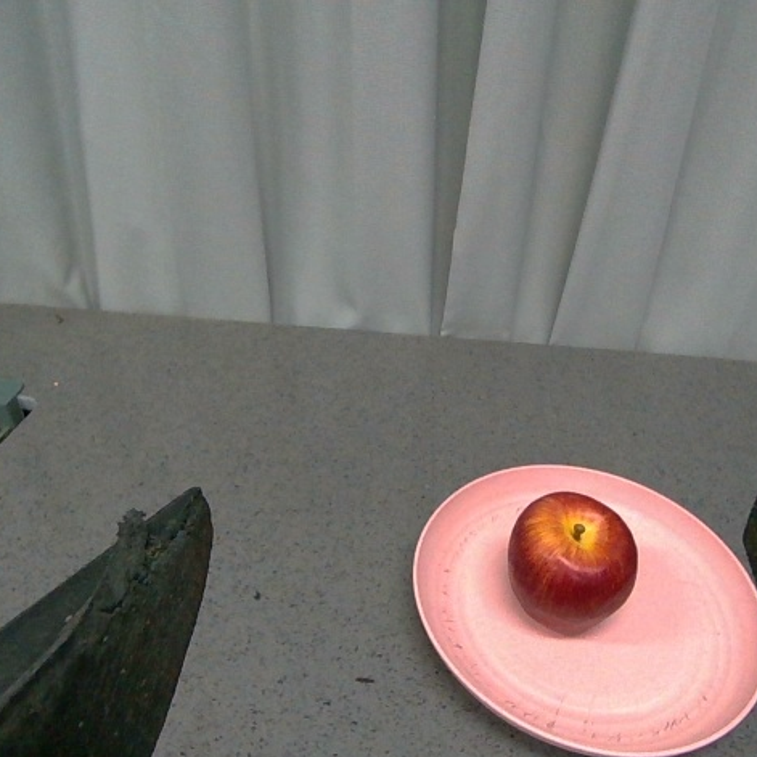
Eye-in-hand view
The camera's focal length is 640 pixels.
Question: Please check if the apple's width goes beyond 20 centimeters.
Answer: No.

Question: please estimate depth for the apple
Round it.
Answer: 38 centimeters.

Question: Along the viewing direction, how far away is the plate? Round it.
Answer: 39 centimeters.

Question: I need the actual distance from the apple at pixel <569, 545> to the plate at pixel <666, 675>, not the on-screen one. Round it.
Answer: 10 centimeters.

